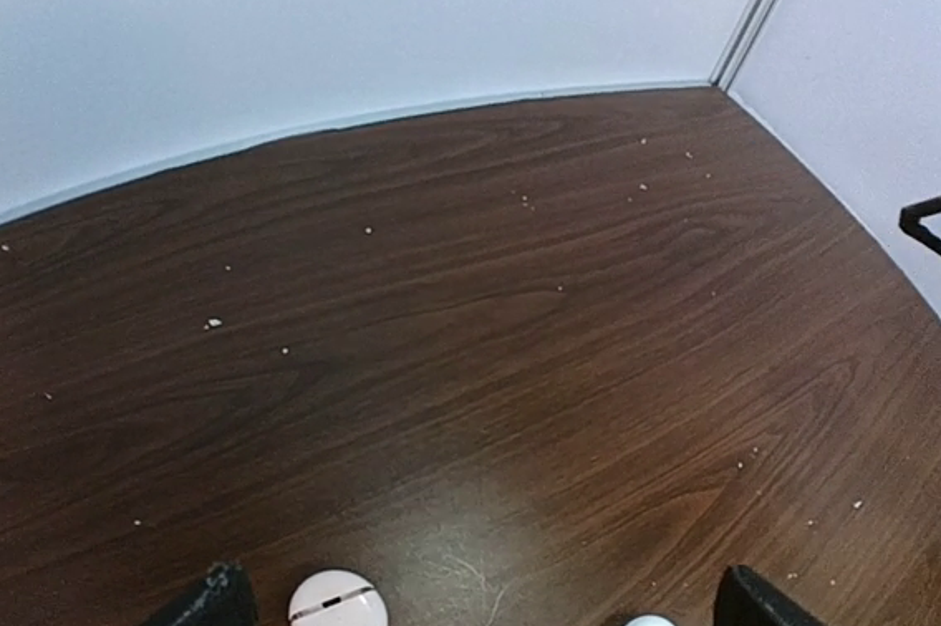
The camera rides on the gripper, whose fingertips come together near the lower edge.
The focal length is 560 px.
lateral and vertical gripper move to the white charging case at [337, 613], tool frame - left 2.9 inches; down 5.9 inches
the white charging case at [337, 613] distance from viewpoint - 9.6 inches
